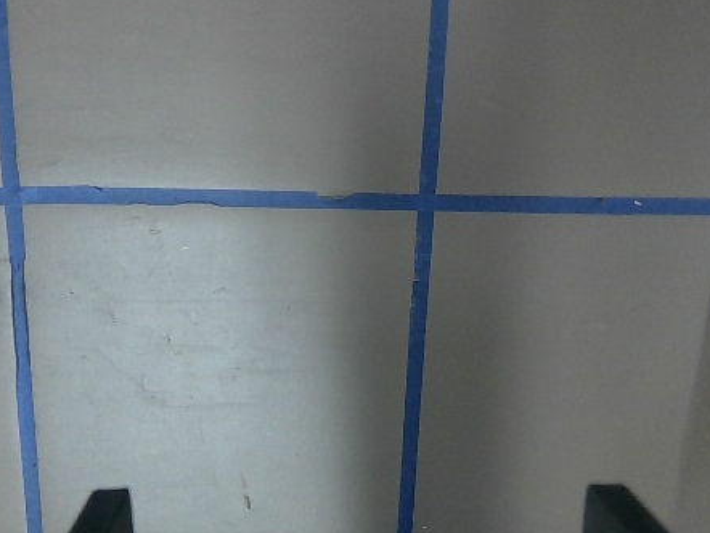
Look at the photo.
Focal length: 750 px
<question>depth of the spot at pixel (x=283, y=251)
Answer in millimeters. Roughly is fine.</question>
<answer>442</answer>
<question>Need depth of the spot at pixel (x=39, y=162) from the camera. Answer in millimeters. Roughly is fine.</question>
<answer>423</answer>
<question>Tell me the distance from the viewpoint to the spot at pixel (x=277, y=109). Answer in millimeters. Roughly is fine.</question>
<answer>427</answer>
<question>Report the depth value at the spot at pixel (x=455, y=463). Answer in millimeters. Roughly is fine.</question>
<answer>474</answer>
<question>Tell me the distance from the viewpoint to the spot at pixel (x=410, y=190). Answer in millimeters. Roughly is fine.</question>
<answer>441</answer>
